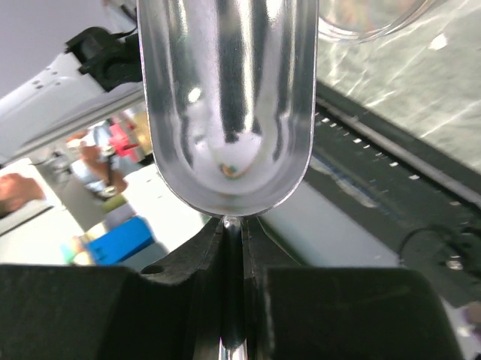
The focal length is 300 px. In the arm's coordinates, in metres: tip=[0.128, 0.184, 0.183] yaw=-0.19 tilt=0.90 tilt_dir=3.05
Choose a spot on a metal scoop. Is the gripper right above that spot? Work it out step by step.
Metal scoop: pixel (229, 97)
Where the gripper would land: (428, 82)
Error right in the picture ≈ -0.010 m
Error up in the picture ≈ 0.063 m (measured parallel to the ground, though from here the point appears below the landing spot)
Picture right, in the arm's axes = (cos(yaw), sin(yaw)) = (cos(-0.19), sin(-0.19)) = (0.982, -0.189)
Picture up, in the arm's axes = (-sin(yaw), cos(yaw)) = (0.189, 0.982)
Move = error right × picture right + error up × picture up = -0.010 × (0.982, -0.189) + 0.063 × (0.189, 0.982) = (0.002, 0.064) m
Target = tip + move = (0.128, 0.184) + (0.002, 0.064) = (0.130, 0.248) m
Length of the move = √(0.002² + 0.064²) = 0.064 m
Lined up (within 0.02 m)? 0.064 ≥ 0.02, so no
